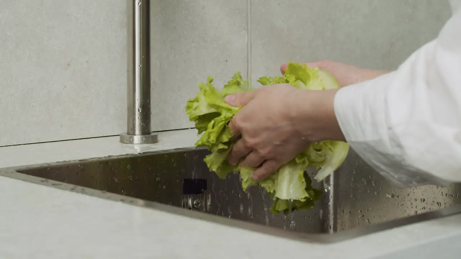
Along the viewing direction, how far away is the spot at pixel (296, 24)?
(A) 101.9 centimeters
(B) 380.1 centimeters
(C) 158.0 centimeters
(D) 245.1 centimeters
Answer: C
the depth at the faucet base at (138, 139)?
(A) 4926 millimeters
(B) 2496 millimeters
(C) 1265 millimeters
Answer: C
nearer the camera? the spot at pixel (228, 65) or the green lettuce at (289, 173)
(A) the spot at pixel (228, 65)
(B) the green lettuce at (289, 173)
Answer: B
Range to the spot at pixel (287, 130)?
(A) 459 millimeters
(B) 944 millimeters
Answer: B
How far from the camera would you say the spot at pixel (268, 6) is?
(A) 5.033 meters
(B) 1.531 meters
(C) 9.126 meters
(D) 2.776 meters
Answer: B
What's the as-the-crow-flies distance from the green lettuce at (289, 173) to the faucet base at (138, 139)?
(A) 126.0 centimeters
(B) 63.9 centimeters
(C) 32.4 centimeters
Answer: C
